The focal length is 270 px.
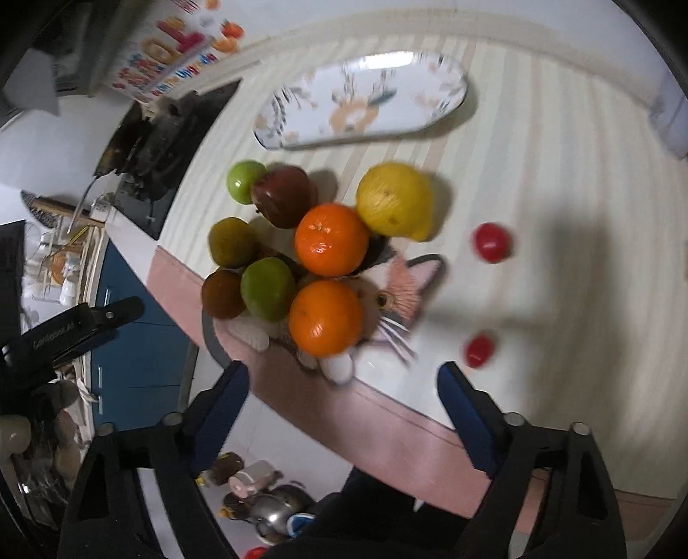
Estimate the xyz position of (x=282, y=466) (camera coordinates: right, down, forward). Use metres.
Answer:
(-0.300, 0.871, 1.107)

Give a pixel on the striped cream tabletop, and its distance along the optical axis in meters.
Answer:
(538, 172), 0.177 meters

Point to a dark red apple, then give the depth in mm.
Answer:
[284, 196], 232 mm

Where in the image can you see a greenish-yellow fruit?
(232, 241)

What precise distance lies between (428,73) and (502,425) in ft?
1.088

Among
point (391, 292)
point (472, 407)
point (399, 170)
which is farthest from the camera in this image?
point (391, 292)

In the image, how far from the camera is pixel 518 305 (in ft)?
0.584

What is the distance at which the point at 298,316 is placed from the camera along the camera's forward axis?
0.214m

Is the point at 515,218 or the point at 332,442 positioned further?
the point at 332,442

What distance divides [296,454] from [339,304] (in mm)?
1176

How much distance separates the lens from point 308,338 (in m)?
0.209

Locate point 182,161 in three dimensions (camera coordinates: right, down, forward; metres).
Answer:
(-0.335, -0.276, 0.433)

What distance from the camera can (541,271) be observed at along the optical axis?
0.563ft

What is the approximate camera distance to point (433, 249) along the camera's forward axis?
21.4 centimetres

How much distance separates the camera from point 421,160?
0.227 m

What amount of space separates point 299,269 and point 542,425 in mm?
273

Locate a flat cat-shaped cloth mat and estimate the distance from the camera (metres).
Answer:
(404, 284), 0.220 metres

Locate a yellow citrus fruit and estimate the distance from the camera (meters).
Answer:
[394,202], 0.182 meters

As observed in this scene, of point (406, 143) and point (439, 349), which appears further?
point (406, 143)

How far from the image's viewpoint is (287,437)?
1.111m

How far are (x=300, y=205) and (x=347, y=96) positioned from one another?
0.563ft

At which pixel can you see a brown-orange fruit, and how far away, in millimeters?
[222,295], 262 millimeters

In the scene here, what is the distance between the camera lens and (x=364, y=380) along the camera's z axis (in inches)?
8.81
